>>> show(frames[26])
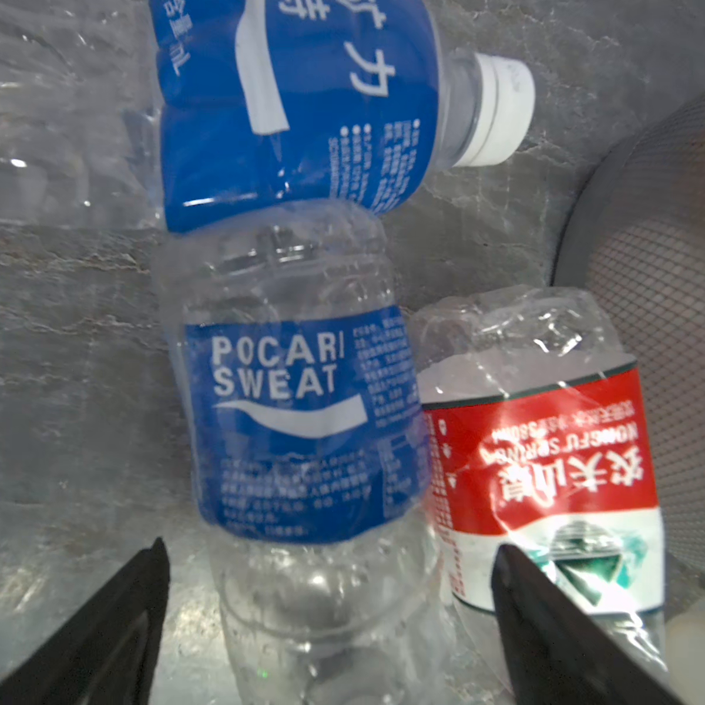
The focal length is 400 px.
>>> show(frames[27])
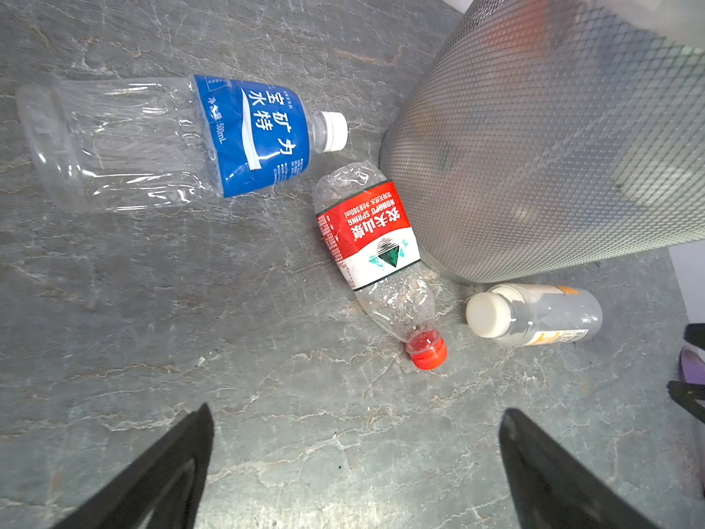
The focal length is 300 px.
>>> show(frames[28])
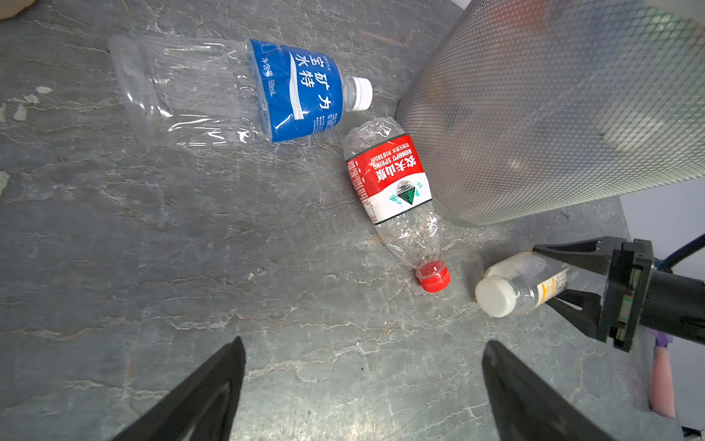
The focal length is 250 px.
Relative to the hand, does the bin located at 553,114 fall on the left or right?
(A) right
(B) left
A
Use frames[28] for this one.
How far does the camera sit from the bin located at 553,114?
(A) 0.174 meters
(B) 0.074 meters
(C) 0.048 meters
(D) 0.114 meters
A
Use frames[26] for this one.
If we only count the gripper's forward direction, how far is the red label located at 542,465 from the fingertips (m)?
0.024 meters
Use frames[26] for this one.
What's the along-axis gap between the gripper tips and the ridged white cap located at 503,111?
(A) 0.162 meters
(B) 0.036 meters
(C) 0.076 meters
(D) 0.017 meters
C
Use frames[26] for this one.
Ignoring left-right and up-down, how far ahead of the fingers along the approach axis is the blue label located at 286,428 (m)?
0.006 meters
